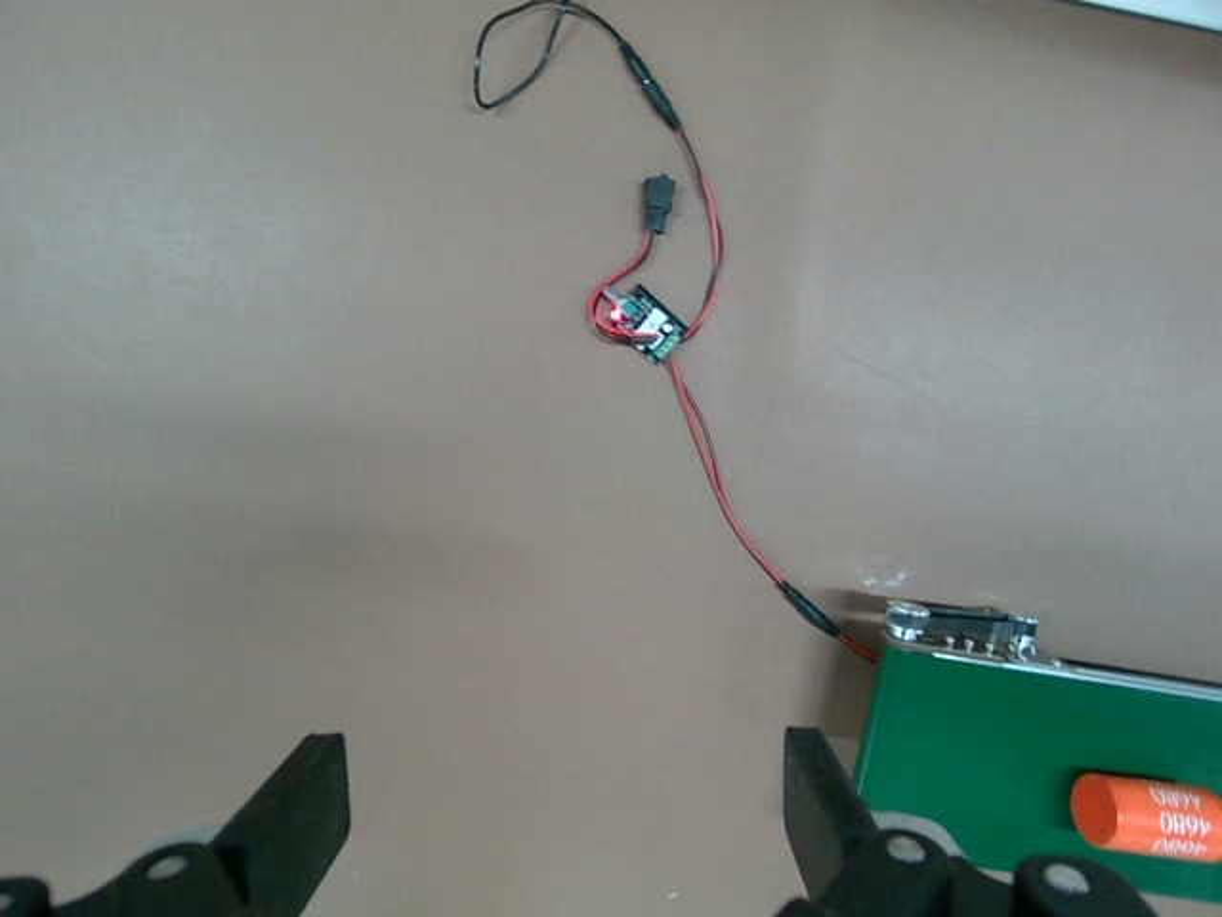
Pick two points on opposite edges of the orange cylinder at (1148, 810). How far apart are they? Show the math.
Actual span ≈ 4.7 cm
Endpoints: (1143, 853), (1152, 781)
Span in the image = √((1152 - 1143)² + (853 - 781)²) = 73 px
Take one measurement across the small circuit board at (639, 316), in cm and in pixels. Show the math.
Actual span ≈ 5.1 cm
Endpoints: (620, 296), (671, 348)
Span in the image = √((671 - 620)² + (348 - 296)²) = 73 px
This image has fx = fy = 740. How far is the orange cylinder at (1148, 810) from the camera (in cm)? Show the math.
Depth = focal length × actual span / span in the image = 740 × 4.7 / 73 = 47.6 cm
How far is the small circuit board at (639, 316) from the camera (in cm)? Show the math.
Depth = focal length × actual span / span in the image = 740 × 5.1 / 73 = 51.7 cm
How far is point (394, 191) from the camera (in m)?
0.520
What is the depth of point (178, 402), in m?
0.534
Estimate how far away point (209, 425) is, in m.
0.537
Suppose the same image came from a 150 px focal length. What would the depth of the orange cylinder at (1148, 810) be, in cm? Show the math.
Depth = focal length × actual span / span in the image = 150 × 4.7 / 73 = 9.7 cm
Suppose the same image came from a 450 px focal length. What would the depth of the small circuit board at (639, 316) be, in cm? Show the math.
Depth = focal length × actual span / span in the image = 450 × 5.1 / 73 = 31.4 cm
